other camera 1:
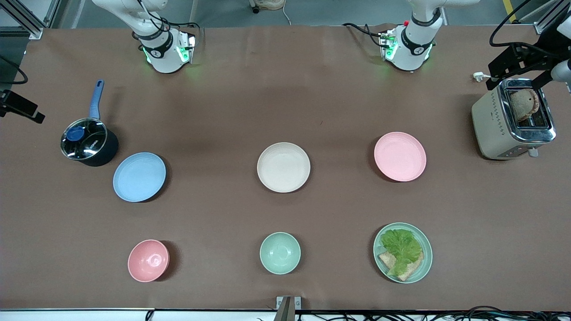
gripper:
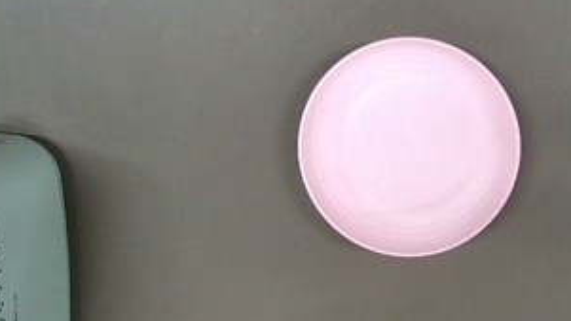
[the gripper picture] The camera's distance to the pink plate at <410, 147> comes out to 0.678 m.
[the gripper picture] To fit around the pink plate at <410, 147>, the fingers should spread 0.201 m.
